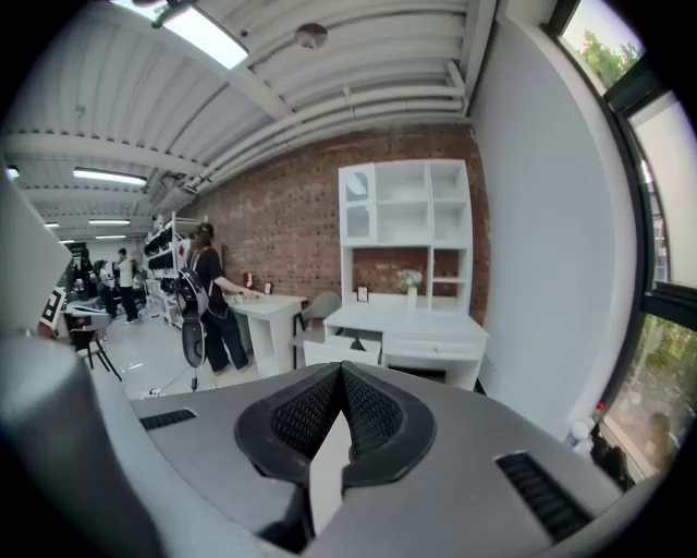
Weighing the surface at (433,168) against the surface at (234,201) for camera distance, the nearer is the surface at (433,168).
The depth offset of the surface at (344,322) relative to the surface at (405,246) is -39 cm.
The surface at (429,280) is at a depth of 118 cm.
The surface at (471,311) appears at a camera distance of 134 cm.
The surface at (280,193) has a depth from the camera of 179 cm.
